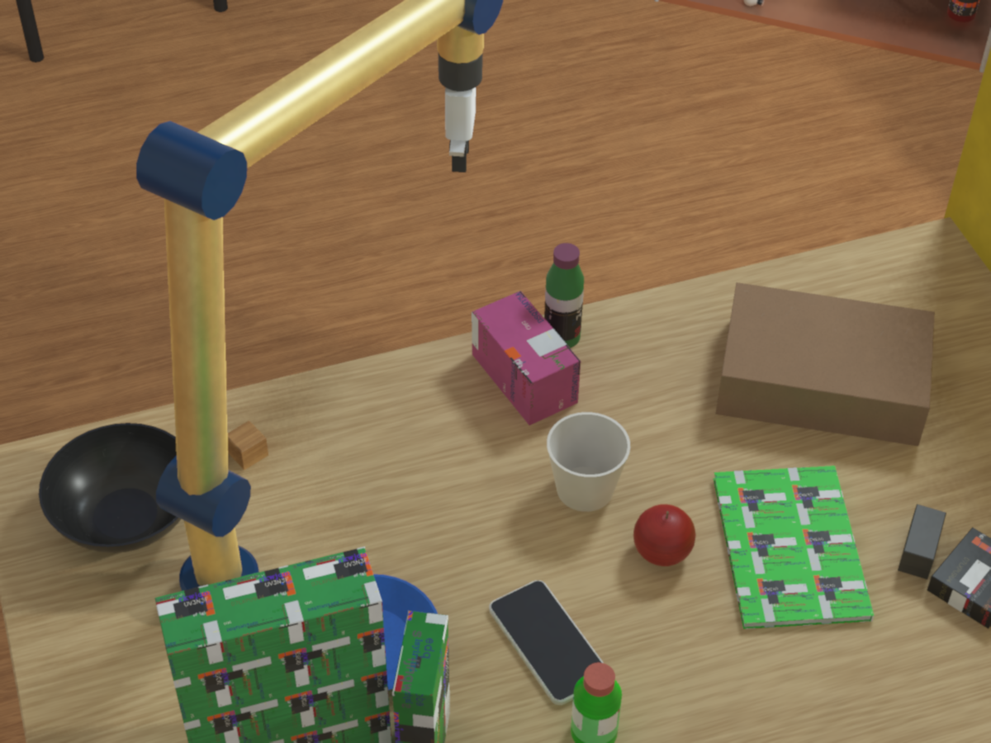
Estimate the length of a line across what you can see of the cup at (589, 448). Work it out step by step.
Real span ≈ 10.6 cm
Edges: (581, 412), (602, 507)
Span in pixels = sqrt((602 - 581)^2 + (507 - 412)^2) = 97 px
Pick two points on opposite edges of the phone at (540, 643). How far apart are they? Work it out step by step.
Real span ≈ 6.8 cm
Edges: (522, 657), (573, 621)
Span in pixels = sqrt((573 - 522)^2 + (657 - 621)^2) = 62 px
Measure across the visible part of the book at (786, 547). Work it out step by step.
Real span ≈ 14.0 cm
Edges: (729, 559), (852, 535)
Span in pixels = sqrt((852 - 729)^2 + (559 - 535)^2) = 125 px
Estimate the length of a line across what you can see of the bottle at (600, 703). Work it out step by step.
Real span ≈ 4.5 cm
Edges: (573, 701), (620, 705)
Span in pixels = sqrt((620 - 573)^2 + (705 - 701)^2) = 47 px
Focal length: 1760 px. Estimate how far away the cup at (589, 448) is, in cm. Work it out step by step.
Depth = focal length * real span / span in pixels = 1760 * 10.6 / 97 = 192.3 cm
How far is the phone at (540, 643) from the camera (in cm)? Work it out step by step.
Depth = focal length * real span / span in pixels = 1760 * 6.8 / 62 = 193.0 cm
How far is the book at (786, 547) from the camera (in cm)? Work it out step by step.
Depth = focal length * real span / span in pixels = 1760 * 14.0 / 125 = 197.1 cm
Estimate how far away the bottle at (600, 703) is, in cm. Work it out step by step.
Depth = focal length * real span / span in pixels = 1760 * 4.5 / 47 = 168.5 cm
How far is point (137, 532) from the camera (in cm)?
191.6
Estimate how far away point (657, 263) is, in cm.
307.4
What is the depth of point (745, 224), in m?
3.143
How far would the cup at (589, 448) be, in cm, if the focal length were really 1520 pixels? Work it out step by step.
Depth = focal length * real span / span in pixels = 1520 * 10.6 / 97 = 166.1 cm
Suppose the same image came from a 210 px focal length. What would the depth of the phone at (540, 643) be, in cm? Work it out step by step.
Depth = focal length * real span / span in pixels = 210 * 6.8 / 62 = 23.0 cm
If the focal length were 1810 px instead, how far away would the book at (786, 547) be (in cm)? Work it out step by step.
Depth = focal length * real span / span in pixels = 1810 * 14.0 / 125 = 202.7 cm
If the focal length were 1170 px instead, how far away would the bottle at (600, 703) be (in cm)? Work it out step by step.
Depth = focal length * real span / span in pixels = 1170 * 4.5 / 47 = 112.0 cm
